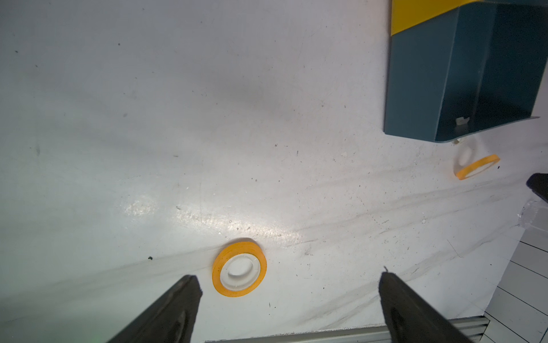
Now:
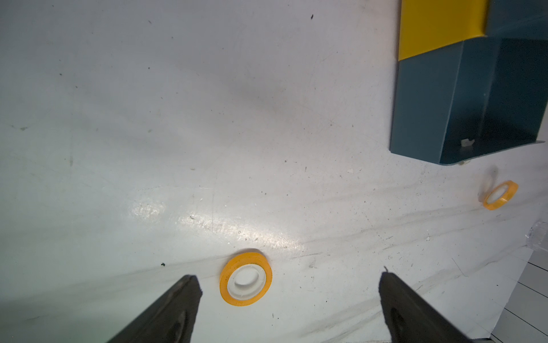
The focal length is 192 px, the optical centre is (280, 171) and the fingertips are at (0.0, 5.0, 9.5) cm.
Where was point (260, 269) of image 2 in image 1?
[254, 259]
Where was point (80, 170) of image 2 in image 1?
[49, 160]
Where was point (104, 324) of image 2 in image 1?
[94, 322]
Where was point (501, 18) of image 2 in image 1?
out of view
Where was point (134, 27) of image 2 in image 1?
out of view
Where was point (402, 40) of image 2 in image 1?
[395, 12]
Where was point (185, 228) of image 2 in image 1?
[171, 219]
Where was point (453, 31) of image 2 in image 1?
out of view
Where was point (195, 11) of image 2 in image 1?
out of view
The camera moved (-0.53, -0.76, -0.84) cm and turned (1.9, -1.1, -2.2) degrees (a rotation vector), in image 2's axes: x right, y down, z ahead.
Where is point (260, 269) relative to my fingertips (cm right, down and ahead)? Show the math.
In image 1: (254, 259)
Lens distortion: small
With the camera's turn undone = (254, 259) rotated by (-1.9, 1.1, 2.2) degrees = (254, 266)
Parallax in x = 254 - 260 = -6 px, too small to triangulate
Depth by eye ~ 20.9 cm
Right of the camera ~ -2.2 cm
Down from the camera ~ 9.9 cm
Offset = (right, down, depth) - fingertips = (-2.2, 9.9, 20.9) - (0.0, 5.0, 9.5) = (-2.2, 4.9, 11.4) cm
Would closing now pinch that exact spot? no
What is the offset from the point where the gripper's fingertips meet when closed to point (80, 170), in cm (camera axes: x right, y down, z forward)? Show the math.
In image 1: (49, 160)
Lens distortion: small
With the camera's turn undone = (49, 160) rotated by (-1.9, 1.1, 2.2) degrees = (59, 158)
Parallax in x = 59 - 80 = -21 px
Pixels from centre = 59 - 280 = -221 px
Depth = (focal length * move right - pixels from centre * move ahead) / parallax = (192 * (-0.53) - (-221) * (-0.84)) / (-21) = (-101.76 - 185.64) / (-21) = -287.4 / (-21) = 13.7 cm
Right of the camera = (x - centre x) * depth / focal length = (80 - 280) * 13.7 / 192 = -14.3 cm
Down from the camera = (y - centre y) * depth / focal length = (170 - 171) * 13.7 / 192 = -0.1 cm
Offset = (right, down, depth) - fingertips = (-14.3, -0.1, 13.7) - (0.0, 5.0, 9.5) = (-14.3, -5.1, 4.2) cm
Would closing now pinch that exact spot? no
